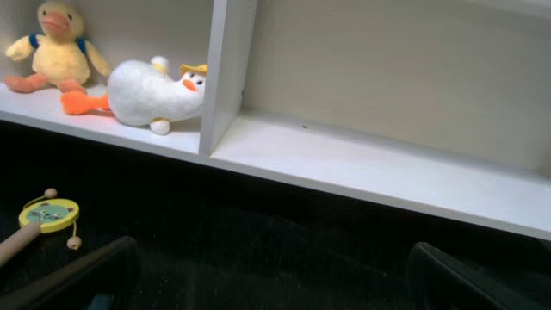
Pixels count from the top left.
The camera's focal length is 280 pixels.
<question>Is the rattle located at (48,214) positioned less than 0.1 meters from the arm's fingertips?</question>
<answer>no</answer>
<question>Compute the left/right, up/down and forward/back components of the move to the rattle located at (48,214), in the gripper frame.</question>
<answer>0.233 meters left / 0.112 meters down / 0.146 meters forward</answer>
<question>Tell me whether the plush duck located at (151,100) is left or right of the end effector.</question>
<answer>left</answer>
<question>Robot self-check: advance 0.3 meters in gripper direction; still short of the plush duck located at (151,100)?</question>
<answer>no</answer>
